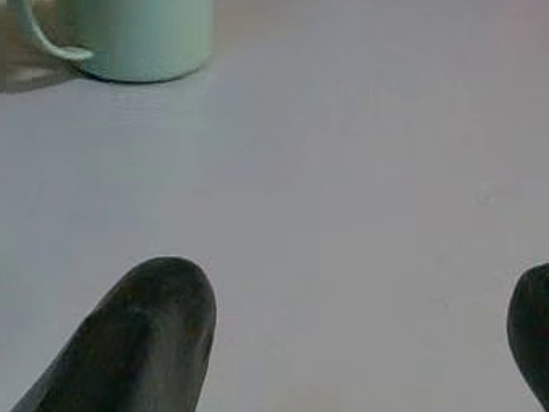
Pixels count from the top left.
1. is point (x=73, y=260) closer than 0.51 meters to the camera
Yep.
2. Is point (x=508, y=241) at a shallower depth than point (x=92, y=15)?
Yep.
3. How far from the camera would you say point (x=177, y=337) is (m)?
0.081 meters.
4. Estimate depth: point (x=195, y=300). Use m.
0.089 meters.
